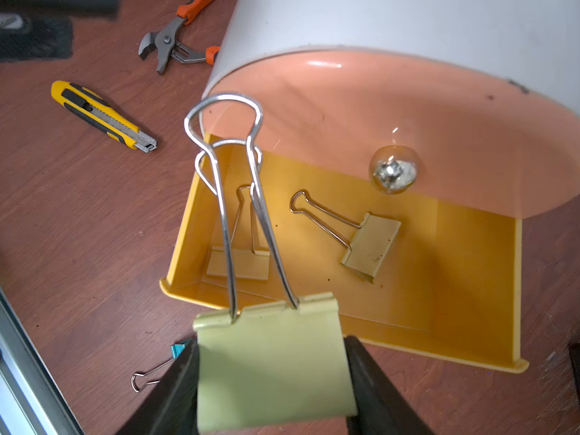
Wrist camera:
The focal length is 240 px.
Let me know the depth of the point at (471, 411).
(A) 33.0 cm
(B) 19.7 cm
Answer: (A)
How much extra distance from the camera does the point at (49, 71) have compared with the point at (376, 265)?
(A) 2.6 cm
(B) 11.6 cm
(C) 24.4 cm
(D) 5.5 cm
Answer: (D)
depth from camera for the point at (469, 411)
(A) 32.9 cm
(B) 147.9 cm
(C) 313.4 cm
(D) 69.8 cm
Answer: (A)
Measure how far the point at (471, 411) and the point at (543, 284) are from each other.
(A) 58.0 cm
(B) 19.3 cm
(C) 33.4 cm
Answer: (B)
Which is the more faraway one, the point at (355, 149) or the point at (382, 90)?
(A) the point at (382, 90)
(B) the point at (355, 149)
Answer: (B)
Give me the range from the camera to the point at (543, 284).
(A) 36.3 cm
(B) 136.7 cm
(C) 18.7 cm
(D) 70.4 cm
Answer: (A)
